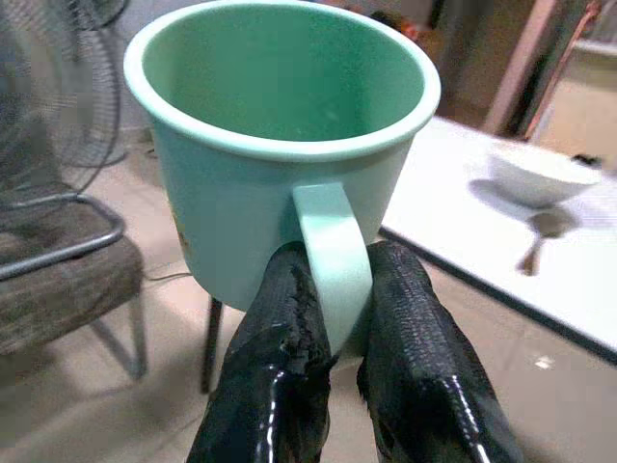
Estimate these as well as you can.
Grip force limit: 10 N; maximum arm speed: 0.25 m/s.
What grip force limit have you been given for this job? 10 N
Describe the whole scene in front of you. My two black gripper fingers are holding a pale green cup by its handle. To the right is a white table with a white bowl and a spoon on it. On the left, a grey chair and a fan stand on a tiled floor.
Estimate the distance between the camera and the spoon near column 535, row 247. Somewhere near 436 millimetres.
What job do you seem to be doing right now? Holding and moving a cup by its handle
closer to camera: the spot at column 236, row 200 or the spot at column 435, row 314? Pretty sure it's the spot at column 435, row 314.
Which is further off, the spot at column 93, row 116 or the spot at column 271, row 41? The spot at column 93, row 116, by depth.
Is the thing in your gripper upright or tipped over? Upright
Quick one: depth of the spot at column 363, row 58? It's about 126 millimetres away.
